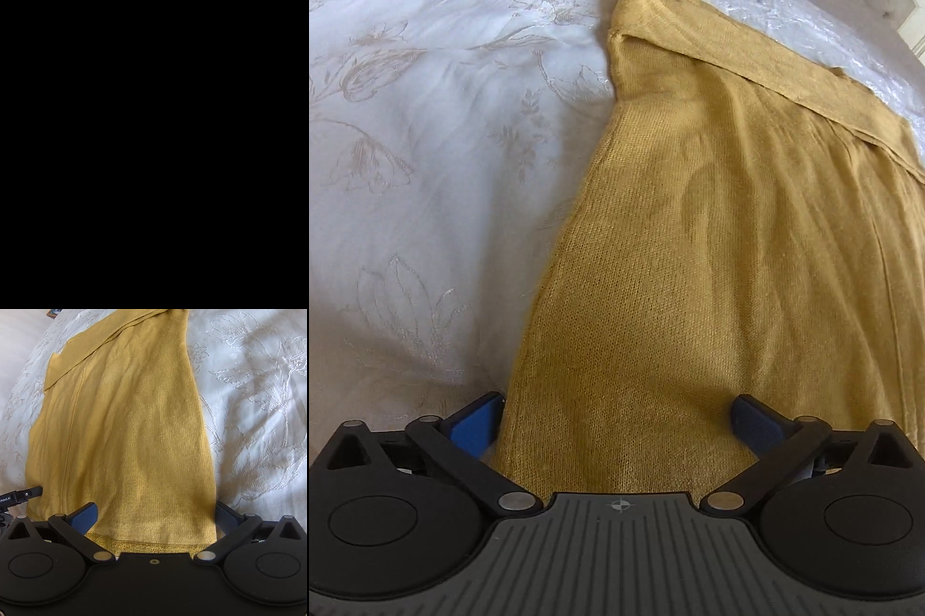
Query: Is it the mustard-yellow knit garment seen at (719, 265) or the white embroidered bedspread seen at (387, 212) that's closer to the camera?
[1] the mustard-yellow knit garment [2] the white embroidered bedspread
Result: 2
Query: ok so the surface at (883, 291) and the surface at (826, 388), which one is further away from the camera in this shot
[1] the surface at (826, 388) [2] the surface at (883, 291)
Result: 2
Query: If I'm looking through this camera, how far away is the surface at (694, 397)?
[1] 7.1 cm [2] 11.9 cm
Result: 2
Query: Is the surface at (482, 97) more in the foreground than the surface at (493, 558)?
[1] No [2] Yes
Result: 1
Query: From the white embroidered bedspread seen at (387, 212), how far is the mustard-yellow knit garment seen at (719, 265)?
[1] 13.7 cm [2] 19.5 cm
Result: 1
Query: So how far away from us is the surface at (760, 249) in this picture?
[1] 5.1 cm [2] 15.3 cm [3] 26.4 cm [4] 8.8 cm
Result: 2
